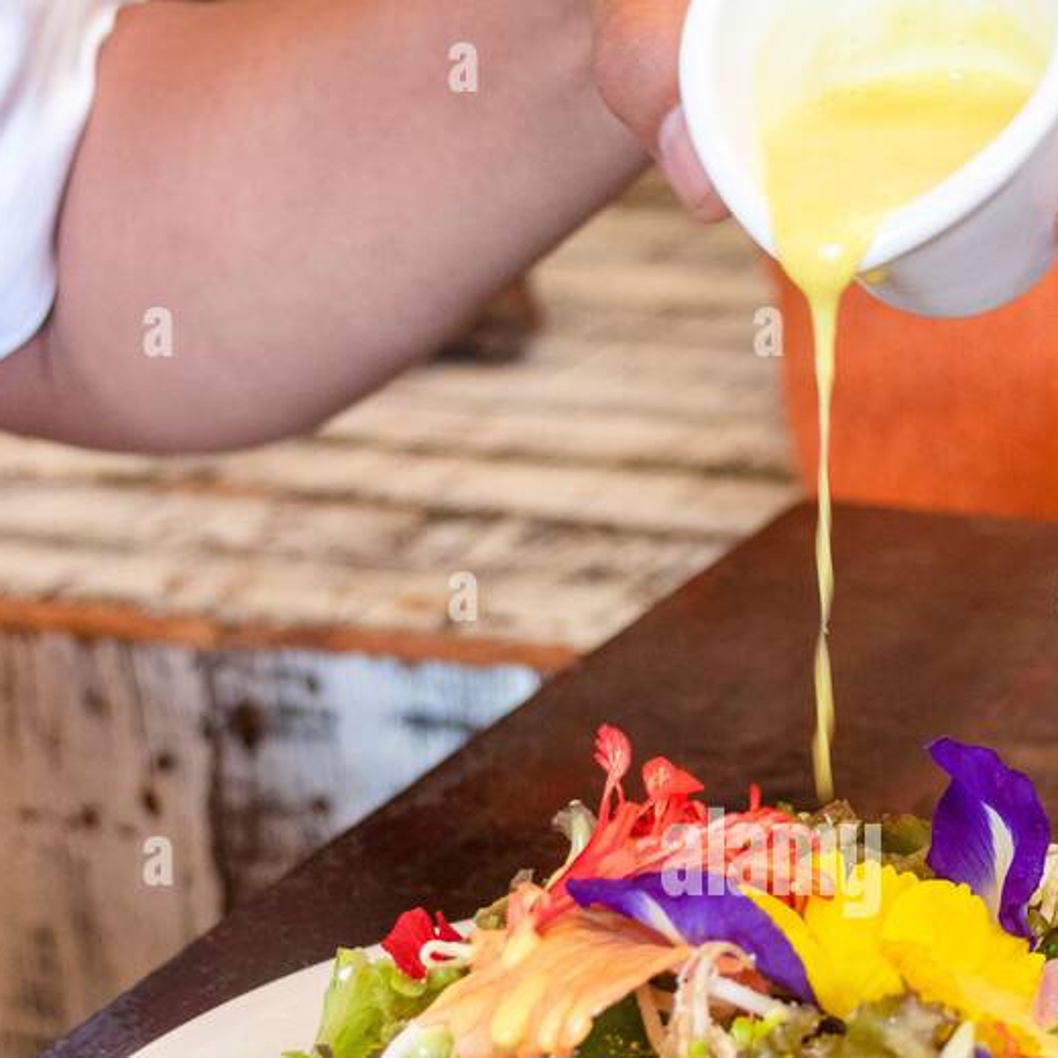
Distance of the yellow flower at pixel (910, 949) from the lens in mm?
604 mm
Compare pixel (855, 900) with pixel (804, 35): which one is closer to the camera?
pixel (855, 900)
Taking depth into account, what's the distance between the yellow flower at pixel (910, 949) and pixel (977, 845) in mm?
41 mm
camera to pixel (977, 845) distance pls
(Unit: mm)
640 mm
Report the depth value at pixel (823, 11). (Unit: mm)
705 mm
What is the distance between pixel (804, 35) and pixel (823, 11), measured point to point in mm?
5 mm
